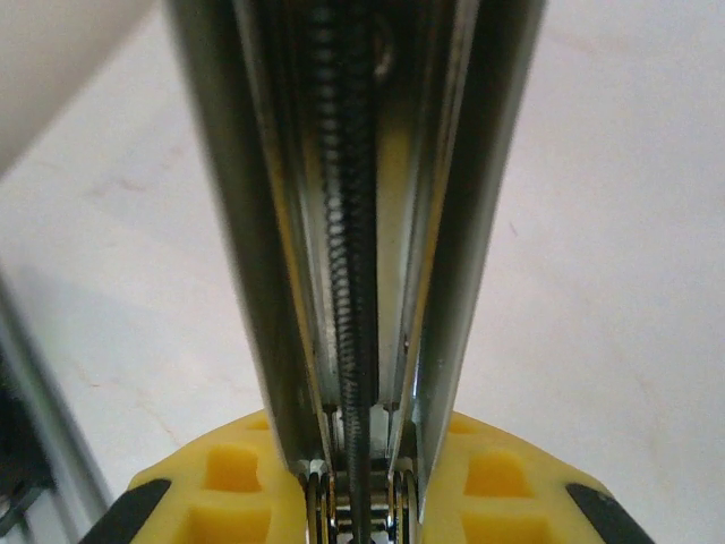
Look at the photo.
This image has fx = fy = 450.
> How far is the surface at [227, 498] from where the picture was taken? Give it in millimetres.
Estimated at 58mm.
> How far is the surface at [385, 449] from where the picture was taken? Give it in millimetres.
Estimated at 73mm.
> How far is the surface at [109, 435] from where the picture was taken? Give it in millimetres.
Estimated at 302mm.
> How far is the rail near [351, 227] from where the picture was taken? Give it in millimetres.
Estimated at 51mm.
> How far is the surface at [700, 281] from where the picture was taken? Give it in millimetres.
Estimated at 208mm.
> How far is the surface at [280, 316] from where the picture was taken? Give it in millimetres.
Estimated at 59mm.
